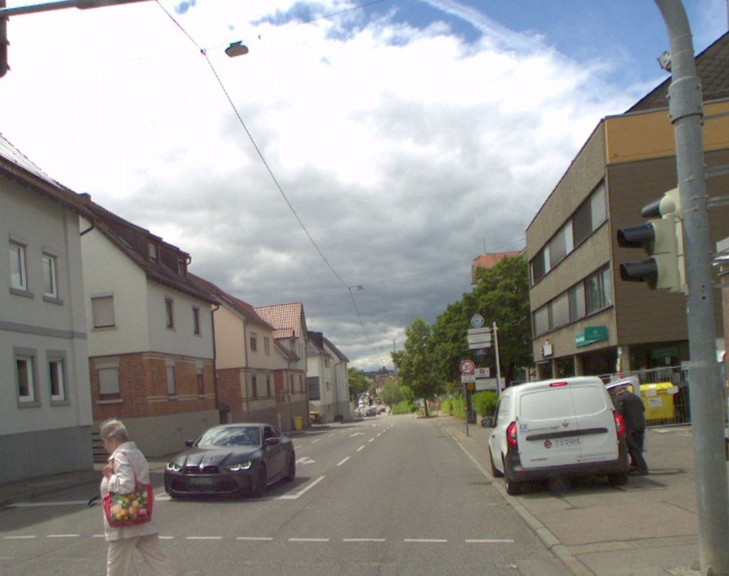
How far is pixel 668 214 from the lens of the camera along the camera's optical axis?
619 cm

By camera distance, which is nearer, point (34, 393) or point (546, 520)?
point (546, 520)

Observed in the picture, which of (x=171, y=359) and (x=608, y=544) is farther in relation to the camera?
(x=171, y=359)

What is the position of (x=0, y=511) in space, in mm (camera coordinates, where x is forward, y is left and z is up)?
(11562, 7095, -4198)

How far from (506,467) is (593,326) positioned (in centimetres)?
1642

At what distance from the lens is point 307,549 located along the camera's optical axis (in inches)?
283

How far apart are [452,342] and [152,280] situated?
78.6 feet

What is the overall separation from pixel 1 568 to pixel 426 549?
463 centimetres

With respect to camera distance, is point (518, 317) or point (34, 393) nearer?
point (34, 393)

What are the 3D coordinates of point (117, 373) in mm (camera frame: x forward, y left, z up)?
(26434, 10325, -3424)

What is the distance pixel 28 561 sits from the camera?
261 inches

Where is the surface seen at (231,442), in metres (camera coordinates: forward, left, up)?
(14.28, 3.01, -3.36)

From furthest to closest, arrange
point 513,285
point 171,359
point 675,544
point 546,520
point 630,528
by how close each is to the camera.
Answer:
point 513,285 → point 171,359 → point 546,520 → point 630,528 → point 675,544

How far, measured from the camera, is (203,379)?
3288 centimetres

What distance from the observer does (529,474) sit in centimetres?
1049

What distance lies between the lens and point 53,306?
19.3 meters

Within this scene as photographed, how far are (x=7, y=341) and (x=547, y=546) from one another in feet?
49.2

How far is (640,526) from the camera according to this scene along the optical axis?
24.4ft

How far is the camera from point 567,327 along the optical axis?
33580 millimetres

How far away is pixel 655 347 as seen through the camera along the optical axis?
93.3ft

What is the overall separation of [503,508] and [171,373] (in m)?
21.4

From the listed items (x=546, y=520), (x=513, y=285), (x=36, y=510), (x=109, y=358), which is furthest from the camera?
(x=513, y=285)

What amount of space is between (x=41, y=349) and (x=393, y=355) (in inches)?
2399
